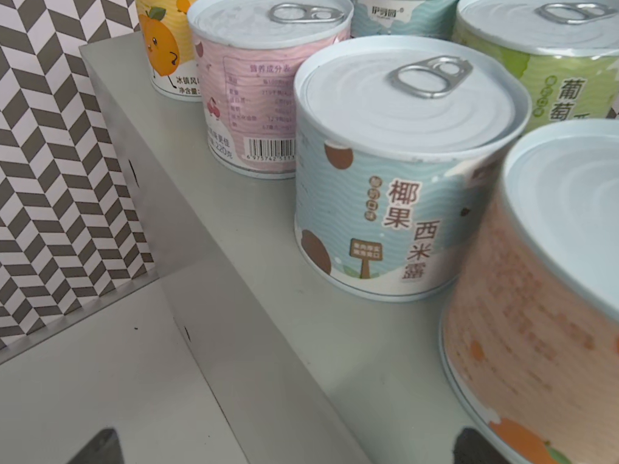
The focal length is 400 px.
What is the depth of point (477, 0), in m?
0.20
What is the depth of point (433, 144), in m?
0.12
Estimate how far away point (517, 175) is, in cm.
10.6
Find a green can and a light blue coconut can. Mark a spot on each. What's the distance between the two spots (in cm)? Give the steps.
Green can: pixel (565, 36), depth ~ 16.6 cm
Light blue coconut can: pixel (411, 110), depth ~ 13.1 cm
Gap in the image plane ~ 8.3 cm
Depth gap = 16.6 - 13.1 = 3.5 cm
Total distance = sqrt(gap in the image plane**2 + depth gap**2) = sqrt(8.3**2 + 3.5**2) = 9.0 cm
